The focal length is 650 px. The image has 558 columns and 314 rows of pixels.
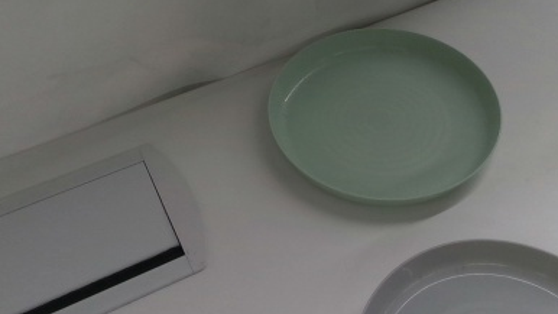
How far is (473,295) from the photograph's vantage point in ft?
1.45

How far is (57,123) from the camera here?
507 millimetres

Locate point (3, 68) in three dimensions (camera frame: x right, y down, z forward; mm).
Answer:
(-186, -60, 447)

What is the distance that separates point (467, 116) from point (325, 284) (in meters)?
0.18

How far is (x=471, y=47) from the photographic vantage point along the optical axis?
57.2 centimetres

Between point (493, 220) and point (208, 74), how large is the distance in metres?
0.26

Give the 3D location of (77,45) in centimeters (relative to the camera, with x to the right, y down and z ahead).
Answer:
(-14.2, -7.9, 46.4)

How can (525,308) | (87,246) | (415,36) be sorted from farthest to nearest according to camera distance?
(415,36)
(87,246)
(525,308)

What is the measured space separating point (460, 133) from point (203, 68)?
0.22 metres

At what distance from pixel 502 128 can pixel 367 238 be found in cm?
14.5

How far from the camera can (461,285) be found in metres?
0.45

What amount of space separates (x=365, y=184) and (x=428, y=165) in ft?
0.17

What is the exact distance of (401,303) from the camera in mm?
447

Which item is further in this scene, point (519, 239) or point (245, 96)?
point (245, 96)

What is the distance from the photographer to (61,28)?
447 mm

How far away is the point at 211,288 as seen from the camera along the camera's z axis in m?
0.47

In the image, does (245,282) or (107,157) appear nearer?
(245,282)

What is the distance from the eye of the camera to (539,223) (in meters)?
0.46

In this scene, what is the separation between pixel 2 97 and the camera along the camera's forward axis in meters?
0.47

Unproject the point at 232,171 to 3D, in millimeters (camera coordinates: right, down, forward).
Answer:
(-38, 12, 527)

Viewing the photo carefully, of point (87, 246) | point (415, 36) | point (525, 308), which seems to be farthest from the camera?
point (415, 36)

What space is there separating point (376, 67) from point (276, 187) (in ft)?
0.48

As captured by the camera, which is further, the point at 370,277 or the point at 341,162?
the point at 341,162
